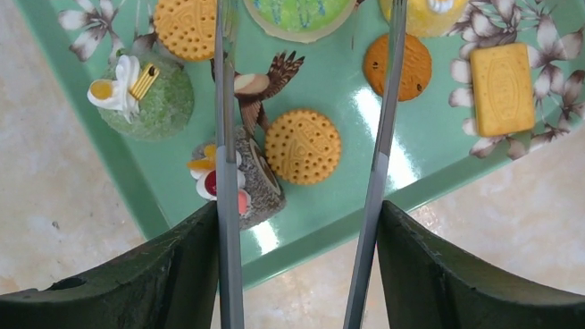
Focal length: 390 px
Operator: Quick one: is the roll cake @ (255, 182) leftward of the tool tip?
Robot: Yes
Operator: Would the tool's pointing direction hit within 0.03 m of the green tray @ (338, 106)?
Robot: No
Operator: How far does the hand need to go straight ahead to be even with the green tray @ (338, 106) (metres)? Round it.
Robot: 0.10
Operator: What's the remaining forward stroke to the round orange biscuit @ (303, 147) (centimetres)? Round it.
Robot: 8
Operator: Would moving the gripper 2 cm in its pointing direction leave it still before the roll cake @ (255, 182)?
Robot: Yes
